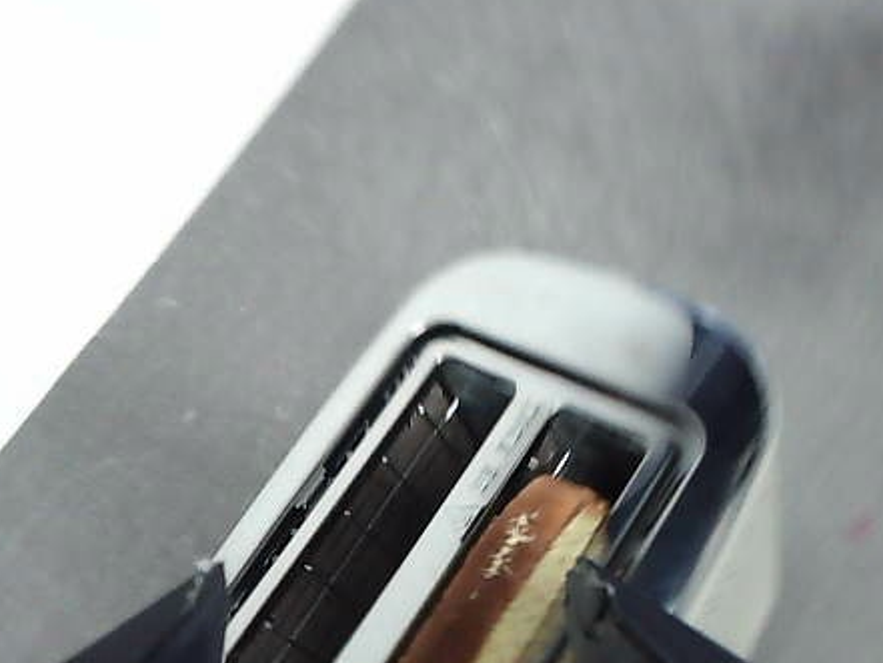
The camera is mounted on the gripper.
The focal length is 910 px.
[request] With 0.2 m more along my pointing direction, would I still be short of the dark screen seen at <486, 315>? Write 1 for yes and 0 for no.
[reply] Dark screen not visible
